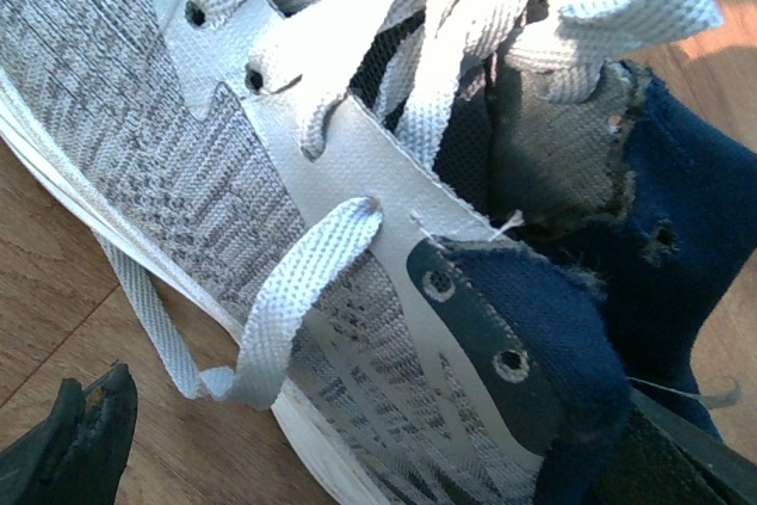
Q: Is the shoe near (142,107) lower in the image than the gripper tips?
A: Nope.
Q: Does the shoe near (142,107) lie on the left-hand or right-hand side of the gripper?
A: Left.
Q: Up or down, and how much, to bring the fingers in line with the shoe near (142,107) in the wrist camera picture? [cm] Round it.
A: 4 cm up.
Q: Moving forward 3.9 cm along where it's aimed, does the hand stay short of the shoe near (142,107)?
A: Nope.
